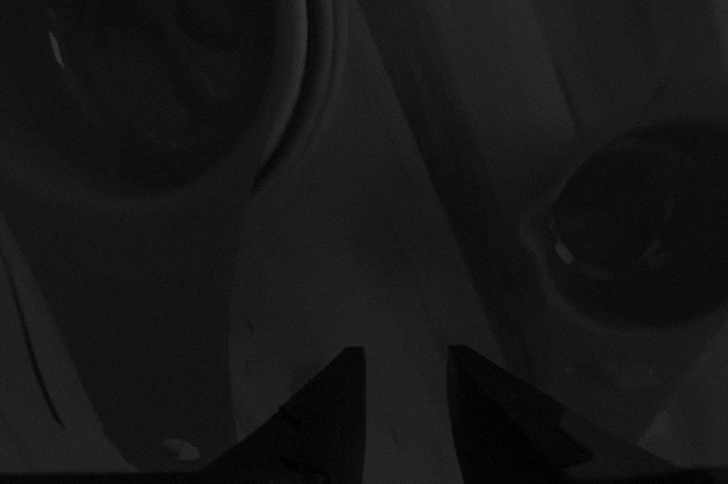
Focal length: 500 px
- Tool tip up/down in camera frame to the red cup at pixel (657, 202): up
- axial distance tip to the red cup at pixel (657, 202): 0.05 meters
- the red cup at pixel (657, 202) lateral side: right
